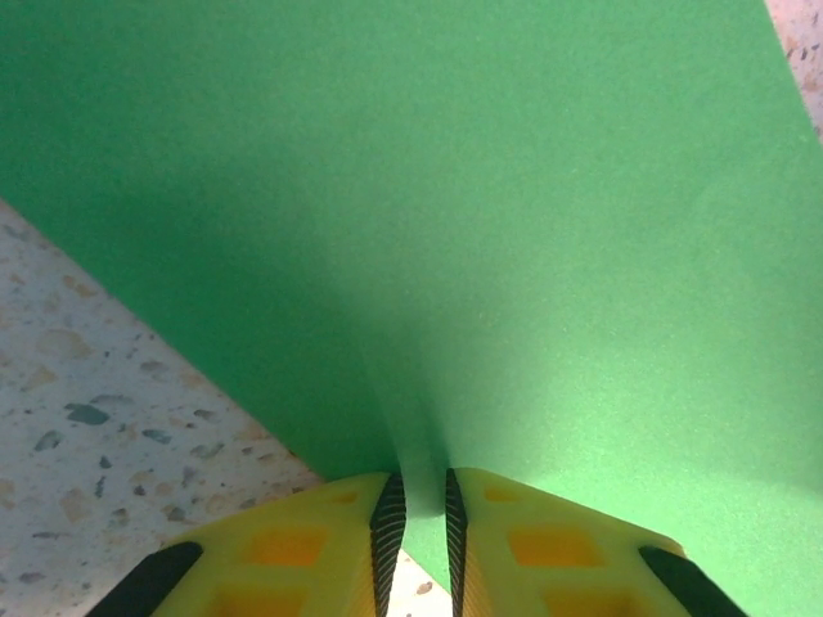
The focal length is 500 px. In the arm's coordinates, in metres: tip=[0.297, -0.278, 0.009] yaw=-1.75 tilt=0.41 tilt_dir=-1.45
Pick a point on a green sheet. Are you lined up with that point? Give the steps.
Green sheet: at (507, 238)
Where the gripper would land: (418, 491)
Error right in the image ~ 0.014 m
Error up in the image ~ 0.046 m
Image right, in the arm's axes = (cos(yaw), sin(yaw)) = (cos(-1.75), sin(-1.75)) = (-0.178, -0.984)
Image up, in the arm's axes = (-sin(yaw), cos(yaw)) = (0.984, -0.178)
Move = error right * image right + error up * image up = 0.014 * (-0.178, -0.984) + 0.046 * (0.984, -0.178) = (0.043, -0.022) m
Goal = tip + move = (0.297, -0.278) + (0.043, -0.022) = (0.340, -0.300) m
Length of the move = sqrt(0.043**2 + (-0.022)**2) = 0.048 m
Lined up (within 0.02 m)? 0.048 >= 0.02, so no
